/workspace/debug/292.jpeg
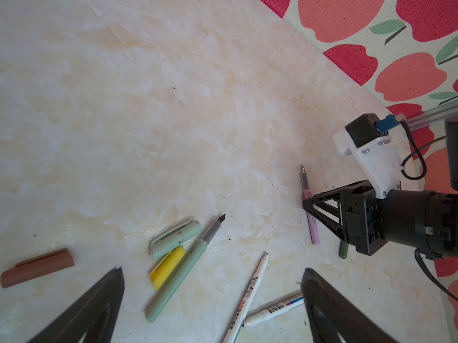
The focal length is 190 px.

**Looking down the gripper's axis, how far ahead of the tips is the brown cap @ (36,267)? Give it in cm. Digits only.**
4

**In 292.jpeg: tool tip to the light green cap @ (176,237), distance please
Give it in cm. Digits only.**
11

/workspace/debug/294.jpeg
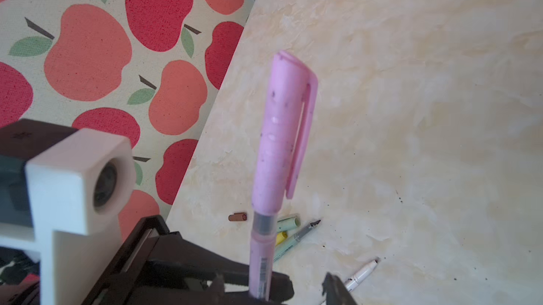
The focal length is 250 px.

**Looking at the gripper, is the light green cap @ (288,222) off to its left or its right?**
right

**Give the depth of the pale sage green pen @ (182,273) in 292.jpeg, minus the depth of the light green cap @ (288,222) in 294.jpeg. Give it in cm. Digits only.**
-16

